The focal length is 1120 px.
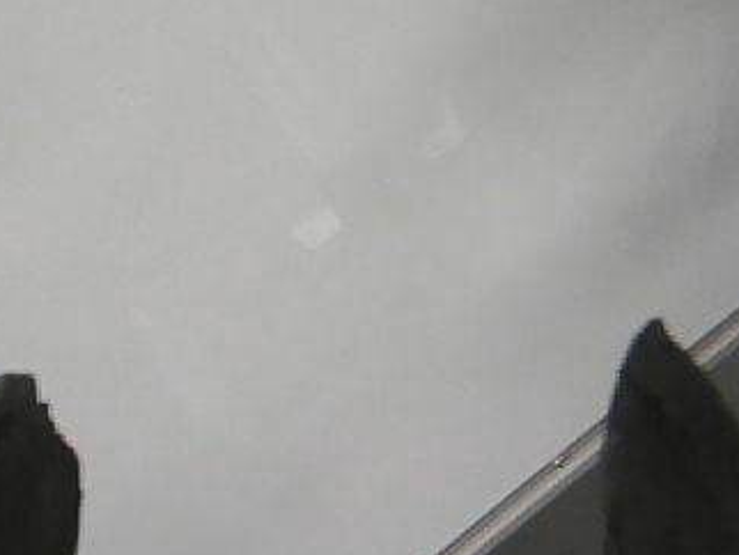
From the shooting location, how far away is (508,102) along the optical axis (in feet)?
1.196

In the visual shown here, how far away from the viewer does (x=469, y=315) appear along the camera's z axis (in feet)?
1.307

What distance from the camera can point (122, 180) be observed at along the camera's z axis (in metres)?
0.310

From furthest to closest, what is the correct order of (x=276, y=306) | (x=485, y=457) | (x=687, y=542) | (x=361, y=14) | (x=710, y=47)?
(x=485, y=457) → (x=710, y=47) → (x=276, y=306) → (x=361, y=14) → (x=687, y=542)

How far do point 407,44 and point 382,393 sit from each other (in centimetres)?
12.5

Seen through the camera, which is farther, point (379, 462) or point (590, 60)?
point (379, 462)

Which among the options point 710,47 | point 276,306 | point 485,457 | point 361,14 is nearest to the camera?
point 361,14

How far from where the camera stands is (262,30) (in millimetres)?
310

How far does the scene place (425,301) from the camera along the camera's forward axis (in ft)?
1.267

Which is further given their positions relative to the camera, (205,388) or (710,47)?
(710,47)

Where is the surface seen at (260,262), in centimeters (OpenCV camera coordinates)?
(-3.4, -0.5, 34.6)

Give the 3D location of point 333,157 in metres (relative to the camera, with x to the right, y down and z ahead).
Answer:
(-0.011, -0.037, 0.341)

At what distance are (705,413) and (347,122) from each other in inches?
9.68

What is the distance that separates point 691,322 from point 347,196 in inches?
7.09

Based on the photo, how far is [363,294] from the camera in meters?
0.372

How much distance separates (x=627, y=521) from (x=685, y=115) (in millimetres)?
317

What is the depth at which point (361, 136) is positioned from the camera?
1.126 feet

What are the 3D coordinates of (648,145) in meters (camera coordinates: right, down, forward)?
(0.100, -0.047, 0.404)

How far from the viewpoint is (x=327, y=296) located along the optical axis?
364mm

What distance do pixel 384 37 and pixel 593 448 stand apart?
0.690 feet

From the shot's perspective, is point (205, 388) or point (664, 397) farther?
point (205, 388)

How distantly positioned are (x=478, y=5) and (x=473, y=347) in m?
0.126

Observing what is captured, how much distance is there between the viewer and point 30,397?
0.354 ft
